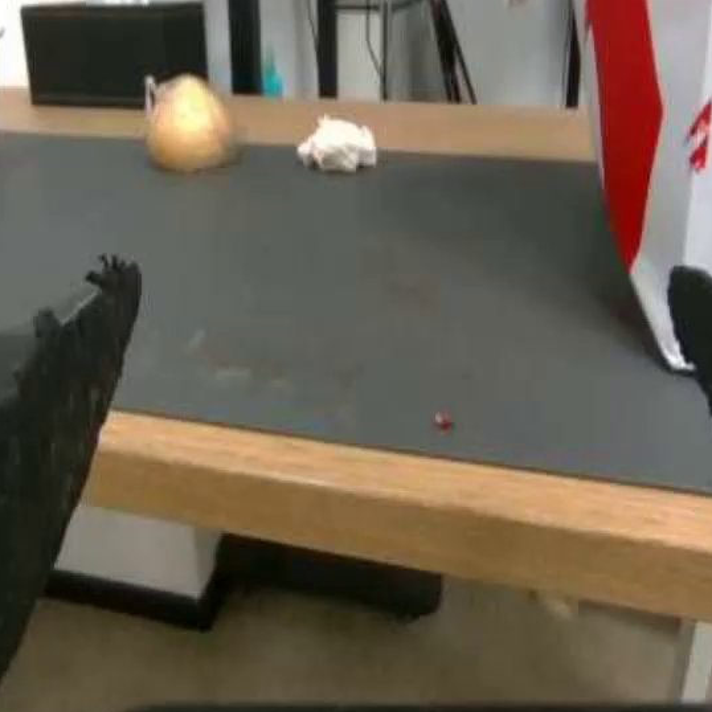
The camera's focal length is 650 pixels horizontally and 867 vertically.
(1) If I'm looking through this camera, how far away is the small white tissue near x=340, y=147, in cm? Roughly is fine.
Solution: 56
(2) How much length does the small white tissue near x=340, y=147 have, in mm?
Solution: 69
